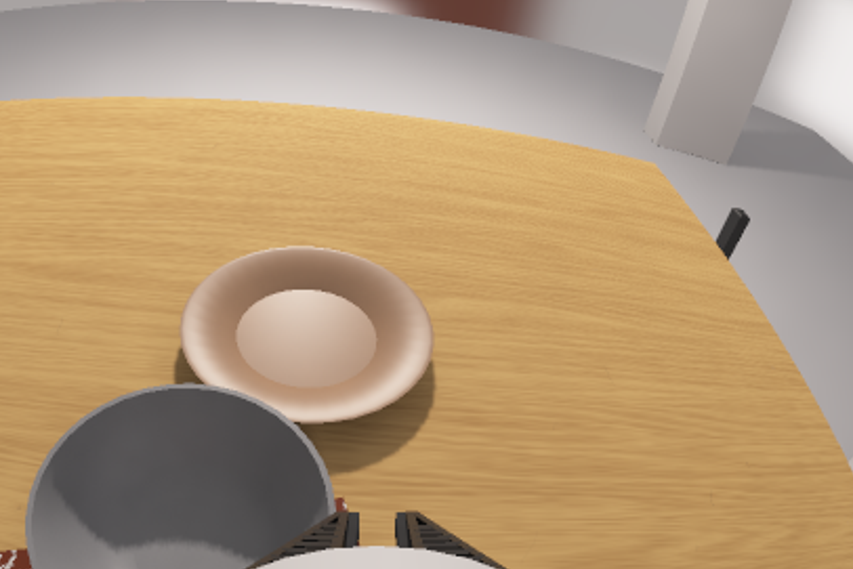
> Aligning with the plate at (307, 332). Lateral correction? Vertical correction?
1.8 in to the left, 0.7 in up
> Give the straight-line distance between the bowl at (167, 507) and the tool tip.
roughly 6.8 in
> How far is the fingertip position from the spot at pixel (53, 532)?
roughly 6.8 in
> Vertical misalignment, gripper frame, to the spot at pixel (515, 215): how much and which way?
4.3 in up
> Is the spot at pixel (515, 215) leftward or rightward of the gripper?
right
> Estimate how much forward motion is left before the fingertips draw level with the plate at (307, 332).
roughly 9.5 in
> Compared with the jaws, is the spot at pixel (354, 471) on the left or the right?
left
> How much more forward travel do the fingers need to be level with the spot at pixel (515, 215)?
roughly 16.3 in
